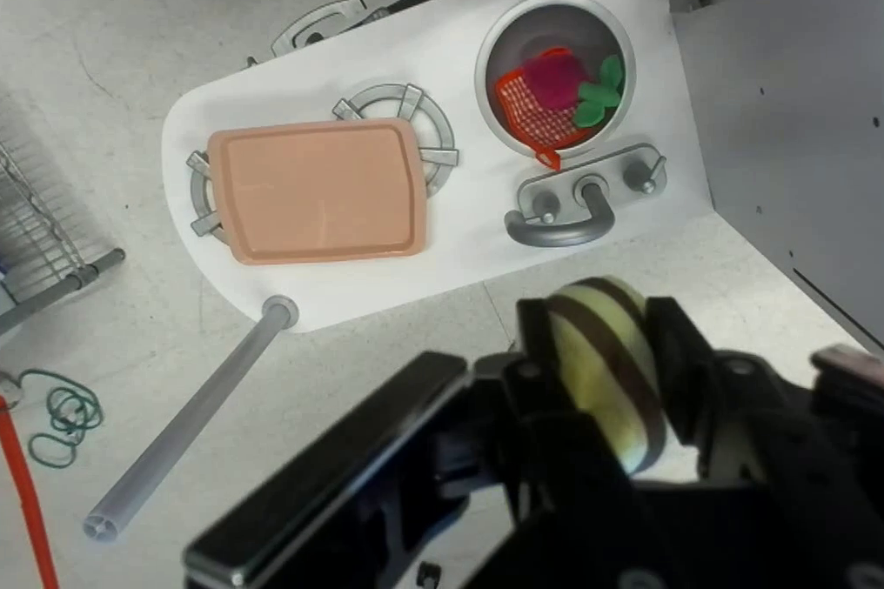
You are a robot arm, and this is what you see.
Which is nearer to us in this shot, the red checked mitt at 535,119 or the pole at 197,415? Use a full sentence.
Of the pole at 197,415 and the red checked mitt at 535,119, the one nearer the lens is the pole.
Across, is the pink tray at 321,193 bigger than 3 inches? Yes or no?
yes
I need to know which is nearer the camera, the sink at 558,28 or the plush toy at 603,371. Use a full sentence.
Looking at the sink at 558,28 and the plush toy at 603,371, the camera sits closer to the plush toy.
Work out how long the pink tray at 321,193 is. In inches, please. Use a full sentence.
The overall length of the pink tray at 321,193 works out to 9.2 inches.
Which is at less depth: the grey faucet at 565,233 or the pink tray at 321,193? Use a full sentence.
Of the pink tray at 321,193 and the grey faucet at 565,233, the one nearer the lens is the grey faucet.
